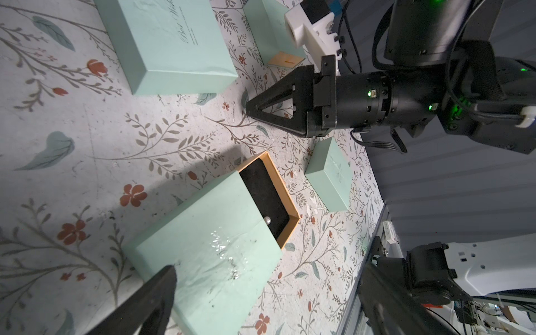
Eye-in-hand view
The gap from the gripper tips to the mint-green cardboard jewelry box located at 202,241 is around 5.7 cm.
